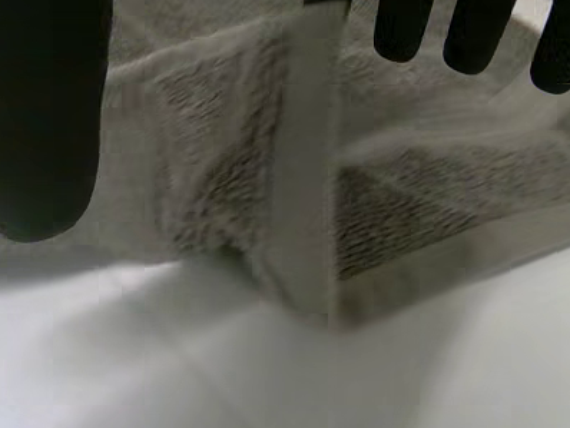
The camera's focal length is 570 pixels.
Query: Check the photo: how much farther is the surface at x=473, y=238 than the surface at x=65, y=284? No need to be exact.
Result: approx. 51 mm
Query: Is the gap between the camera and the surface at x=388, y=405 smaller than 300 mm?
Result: yes
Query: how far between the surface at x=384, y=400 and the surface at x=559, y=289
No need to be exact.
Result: approx. 95 mm
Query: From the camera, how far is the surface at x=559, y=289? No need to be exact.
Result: approx. 217 mm
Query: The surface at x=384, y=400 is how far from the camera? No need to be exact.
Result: approx. 171 mm
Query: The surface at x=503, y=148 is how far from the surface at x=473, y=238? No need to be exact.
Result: approx. 73 mm
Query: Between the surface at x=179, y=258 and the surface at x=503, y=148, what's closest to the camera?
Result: the surface at x=179, y=258
